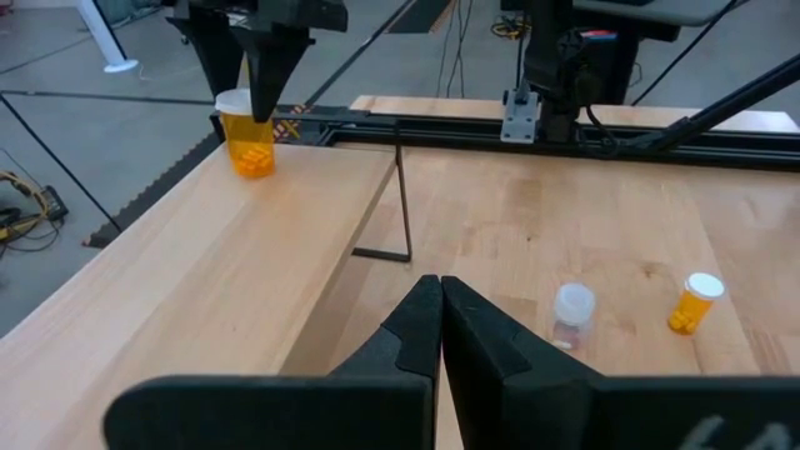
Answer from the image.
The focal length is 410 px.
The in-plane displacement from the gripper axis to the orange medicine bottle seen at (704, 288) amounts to 24.6 cm to the right and 10.9 cm down.
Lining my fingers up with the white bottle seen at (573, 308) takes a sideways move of 13.6 cm to the right.
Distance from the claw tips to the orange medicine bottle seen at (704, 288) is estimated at 34.0 cm.
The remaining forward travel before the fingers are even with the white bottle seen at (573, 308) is 20.9 cm.
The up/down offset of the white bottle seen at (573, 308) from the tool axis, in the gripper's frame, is 12.8 cm down.
